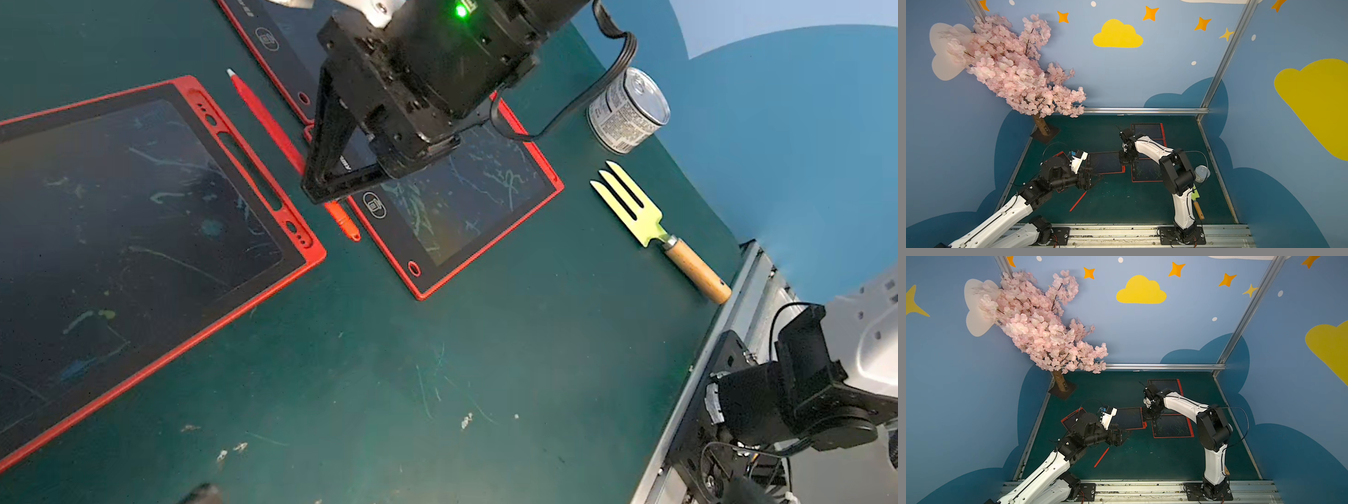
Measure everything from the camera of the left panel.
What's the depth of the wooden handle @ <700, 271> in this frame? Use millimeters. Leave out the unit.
527

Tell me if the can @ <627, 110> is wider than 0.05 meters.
Yes.

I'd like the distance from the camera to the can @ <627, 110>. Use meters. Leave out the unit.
0.534

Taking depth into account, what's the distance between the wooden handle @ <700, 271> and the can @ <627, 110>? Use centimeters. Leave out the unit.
17.9

